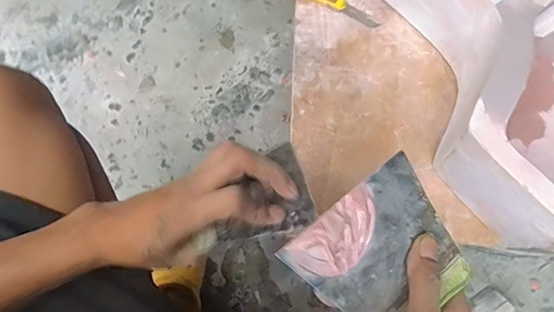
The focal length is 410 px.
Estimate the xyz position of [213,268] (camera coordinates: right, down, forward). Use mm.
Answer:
(-114, 204, 753)

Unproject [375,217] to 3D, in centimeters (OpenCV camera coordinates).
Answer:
(7.0, 4.3, 28.5)

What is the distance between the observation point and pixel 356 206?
11.10 inches

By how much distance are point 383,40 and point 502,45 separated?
0.18 m

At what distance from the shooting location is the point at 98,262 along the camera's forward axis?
0.33 metres

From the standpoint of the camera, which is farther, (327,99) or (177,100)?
(177,100)

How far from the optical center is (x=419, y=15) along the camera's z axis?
56.2cm

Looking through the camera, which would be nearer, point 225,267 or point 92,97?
point 225,267

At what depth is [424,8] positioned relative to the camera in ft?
1.78

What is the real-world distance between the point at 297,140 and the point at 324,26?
187 mm

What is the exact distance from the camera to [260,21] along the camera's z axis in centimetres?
92.3

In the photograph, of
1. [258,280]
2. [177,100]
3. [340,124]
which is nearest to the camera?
[340,124]

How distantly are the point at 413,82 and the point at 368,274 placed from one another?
0.36 meters

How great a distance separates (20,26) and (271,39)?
556mm

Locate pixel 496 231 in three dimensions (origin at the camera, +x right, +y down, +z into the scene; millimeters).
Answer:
(257, 88, 468)

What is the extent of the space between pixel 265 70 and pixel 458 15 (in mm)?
463

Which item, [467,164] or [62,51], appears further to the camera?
[62,51]

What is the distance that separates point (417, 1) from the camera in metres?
0.55

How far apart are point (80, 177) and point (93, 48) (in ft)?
1.74

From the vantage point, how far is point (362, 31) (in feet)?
1.94

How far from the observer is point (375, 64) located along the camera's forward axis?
573 millimetres

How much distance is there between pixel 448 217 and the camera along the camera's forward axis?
50.1cm

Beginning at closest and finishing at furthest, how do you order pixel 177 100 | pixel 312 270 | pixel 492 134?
pixel 312 270
pixel 492 134
pixel 177 100
